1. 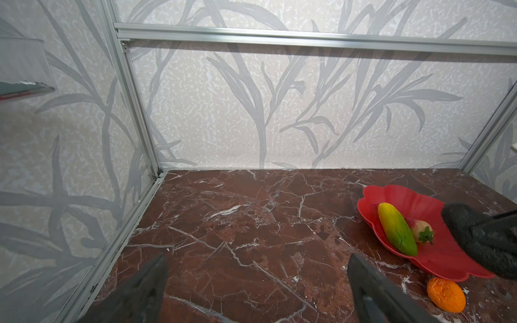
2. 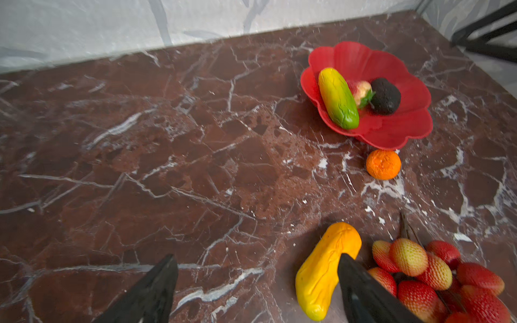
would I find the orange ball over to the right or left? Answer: Right
